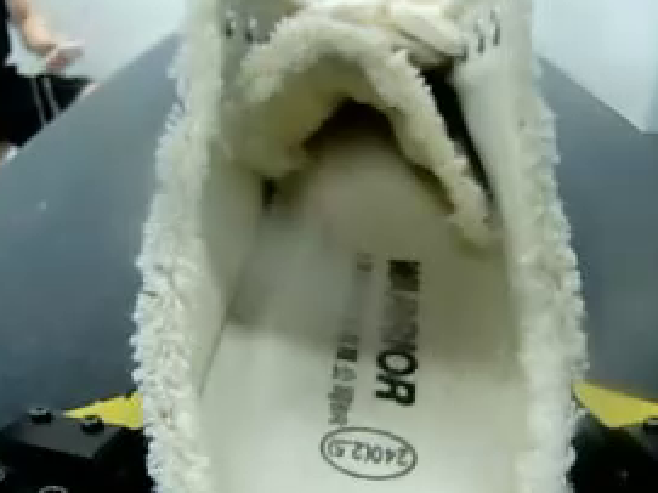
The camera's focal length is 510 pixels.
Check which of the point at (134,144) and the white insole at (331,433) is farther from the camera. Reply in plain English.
It's the point at (134,144).
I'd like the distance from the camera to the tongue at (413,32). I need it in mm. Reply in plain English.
I'd estimate 155mm.
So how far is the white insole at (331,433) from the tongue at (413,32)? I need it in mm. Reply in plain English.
It comes to 125mm.
